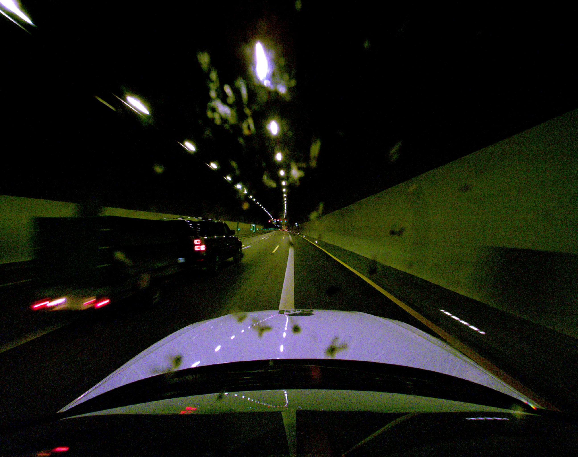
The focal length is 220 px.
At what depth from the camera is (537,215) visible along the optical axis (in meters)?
3.47

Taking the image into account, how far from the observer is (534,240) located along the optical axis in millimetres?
3524

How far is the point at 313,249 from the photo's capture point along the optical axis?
15517mm

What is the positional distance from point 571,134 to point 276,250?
13.6 metres

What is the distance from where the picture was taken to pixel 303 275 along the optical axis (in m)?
6.92

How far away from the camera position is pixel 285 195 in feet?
127

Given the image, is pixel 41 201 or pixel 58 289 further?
pixel 41 201

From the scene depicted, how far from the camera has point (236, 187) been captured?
30983mm

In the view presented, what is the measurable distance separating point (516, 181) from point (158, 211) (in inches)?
925

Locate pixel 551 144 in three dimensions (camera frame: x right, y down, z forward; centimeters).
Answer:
(374, -119, 314)

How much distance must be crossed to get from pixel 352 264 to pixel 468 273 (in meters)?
3.96

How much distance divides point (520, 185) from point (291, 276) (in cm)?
549

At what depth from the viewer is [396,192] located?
25.7ft

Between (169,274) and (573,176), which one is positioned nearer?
(573,176)

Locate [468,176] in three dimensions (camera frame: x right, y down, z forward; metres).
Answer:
(3.78, -1.08, 4.66)

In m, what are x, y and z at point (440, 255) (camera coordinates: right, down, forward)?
(3.91, 0.73, 5.75)

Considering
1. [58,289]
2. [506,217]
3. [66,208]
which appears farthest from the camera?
[66,208]

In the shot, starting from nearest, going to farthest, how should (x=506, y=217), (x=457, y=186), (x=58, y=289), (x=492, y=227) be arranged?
(x=58, y=289), (x=506, y=217), (x=492, y=227), (x=457, y=186)

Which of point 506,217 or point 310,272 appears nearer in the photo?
point 506,217

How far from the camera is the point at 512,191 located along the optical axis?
3.83 meters

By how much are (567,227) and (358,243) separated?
32.0 feet

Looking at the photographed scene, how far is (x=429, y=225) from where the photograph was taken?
625cm

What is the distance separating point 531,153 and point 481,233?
66.8 inches
